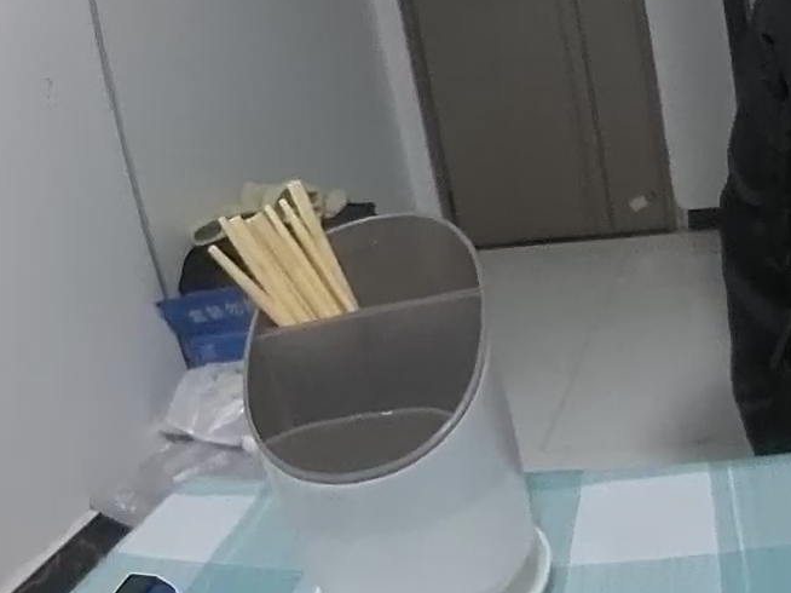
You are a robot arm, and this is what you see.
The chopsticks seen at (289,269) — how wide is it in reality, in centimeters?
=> 5
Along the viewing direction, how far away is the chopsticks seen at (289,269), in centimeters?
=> 33
